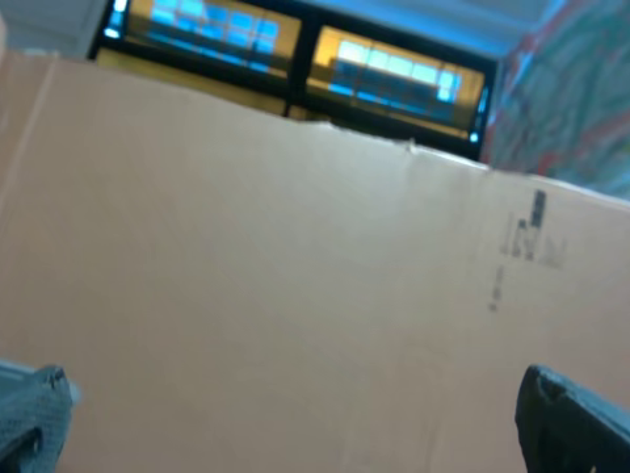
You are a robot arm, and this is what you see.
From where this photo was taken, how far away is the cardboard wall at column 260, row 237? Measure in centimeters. 70.6 cm.
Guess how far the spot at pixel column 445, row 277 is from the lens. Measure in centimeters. 73.0 cm.
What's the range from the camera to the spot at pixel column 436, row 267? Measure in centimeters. 73.0 cm.
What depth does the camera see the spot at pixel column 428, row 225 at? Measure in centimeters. 73.9 cm.
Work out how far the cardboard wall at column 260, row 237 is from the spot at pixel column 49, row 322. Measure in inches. 14.4 in.
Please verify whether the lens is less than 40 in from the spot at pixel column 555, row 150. No.
